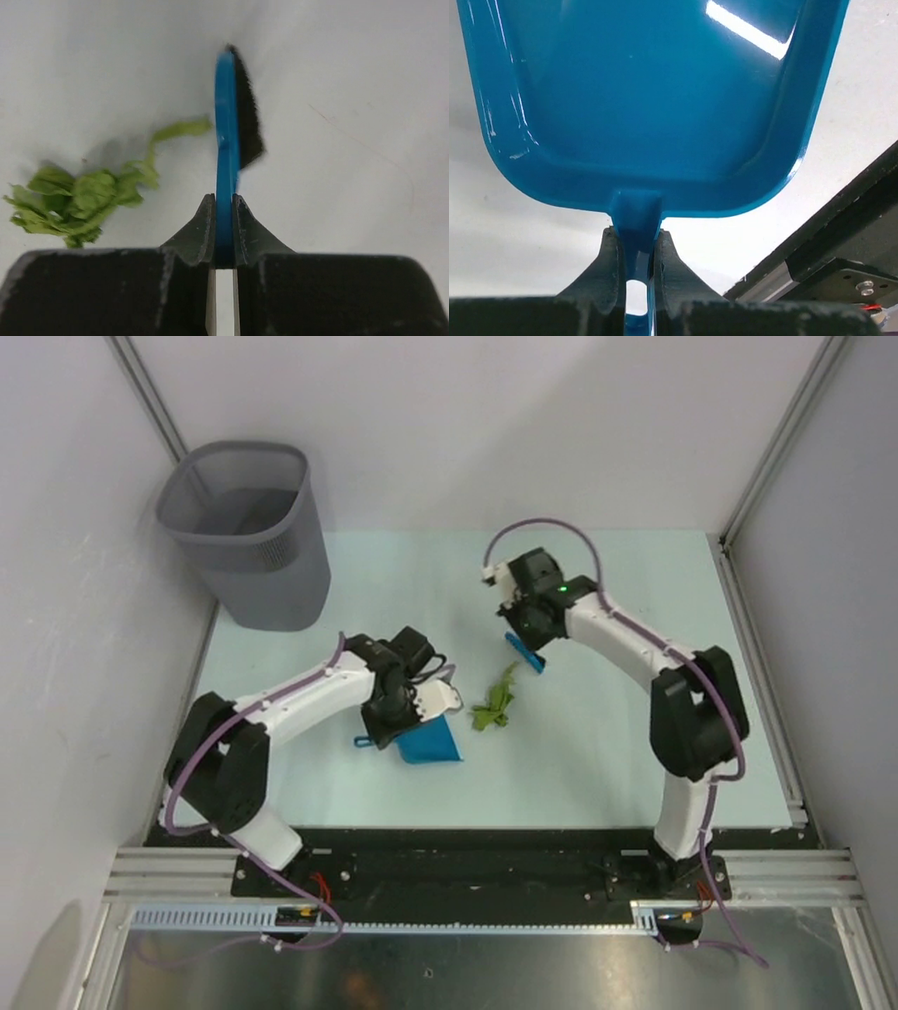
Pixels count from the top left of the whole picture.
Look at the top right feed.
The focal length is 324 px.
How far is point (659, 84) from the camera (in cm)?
13.0
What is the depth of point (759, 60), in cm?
12.6
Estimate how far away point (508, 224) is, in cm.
23.6
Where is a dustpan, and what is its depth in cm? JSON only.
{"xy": [652, 91], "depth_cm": 13.1}
